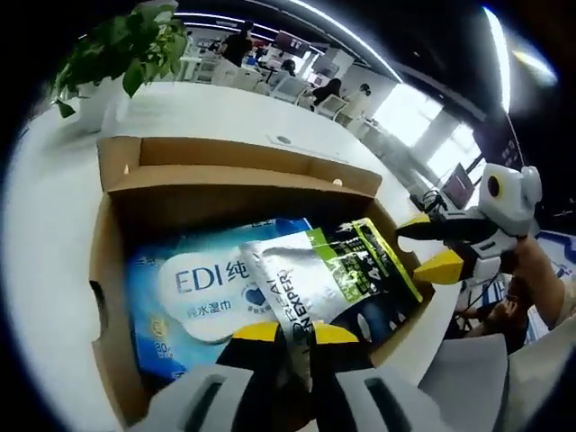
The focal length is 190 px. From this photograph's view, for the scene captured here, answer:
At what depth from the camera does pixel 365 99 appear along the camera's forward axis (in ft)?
8.430

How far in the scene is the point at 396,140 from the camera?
364.4cm

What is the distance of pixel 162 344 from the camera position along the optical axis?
0.087 m

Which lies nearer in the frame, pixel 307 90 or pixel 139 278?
pixel 139 278

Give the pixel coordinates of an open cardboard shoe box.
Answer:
[117,270]

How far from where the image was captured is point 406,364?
199mm

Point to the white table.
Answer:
(45,189)

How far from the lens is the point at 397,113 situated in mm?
3688

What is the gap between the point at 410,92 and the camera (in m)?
3.238

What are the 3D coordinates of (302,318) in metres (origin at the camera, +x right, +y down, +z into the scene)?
(0.004, 0.056, 0.120)

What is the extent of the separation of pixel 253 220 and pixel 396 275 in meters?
0.153

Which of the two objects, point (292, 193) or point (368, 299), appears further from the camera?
point (292, 193)

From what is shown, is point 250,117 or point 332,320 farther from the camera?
point 250,117

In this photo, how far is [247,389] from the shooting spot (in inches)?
1.75

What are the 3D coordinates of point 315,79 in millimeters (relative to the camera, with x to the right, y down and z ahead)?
(336, -2871, 2634)

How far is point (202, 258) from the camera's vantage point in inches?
5.25

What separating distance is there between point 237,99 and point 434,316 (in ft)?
2.978

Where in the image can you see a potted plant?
[126, 49]

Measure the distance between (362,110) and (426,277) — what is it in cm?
369.0

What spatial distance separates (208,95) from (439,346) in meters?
0.977
